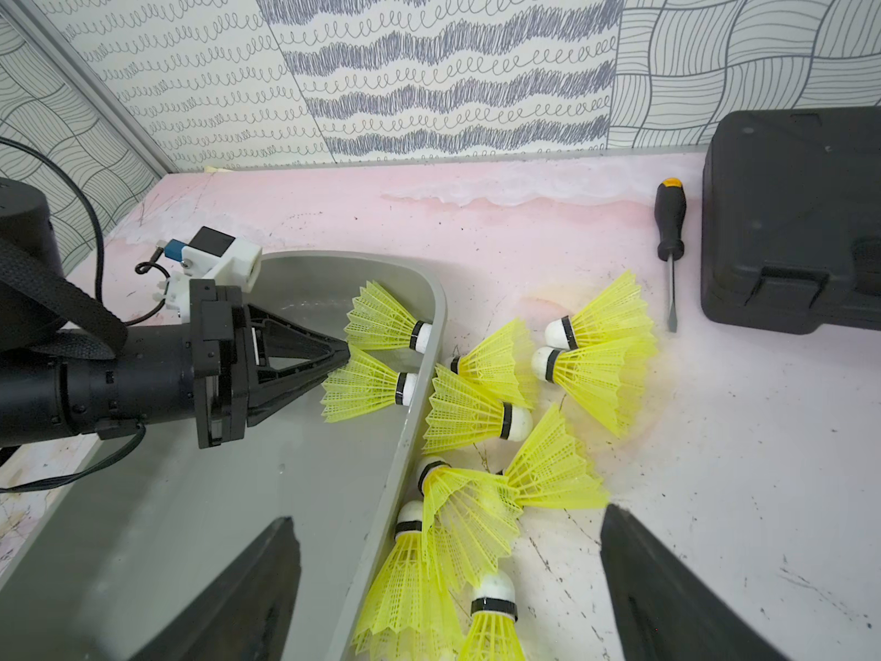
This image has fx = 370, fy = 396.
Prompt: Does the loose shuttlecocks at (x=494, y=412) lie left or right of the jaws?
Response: right

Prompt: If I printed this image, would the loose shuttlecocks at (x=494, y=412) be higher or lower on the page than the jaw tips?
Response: higher

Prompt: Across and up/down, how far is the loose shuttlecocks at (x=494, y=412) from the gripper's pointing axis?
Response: right by 33 mm / down by 85 mm

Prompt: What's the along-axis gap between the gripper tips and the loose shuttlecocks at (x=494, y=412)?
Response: ~150 mm

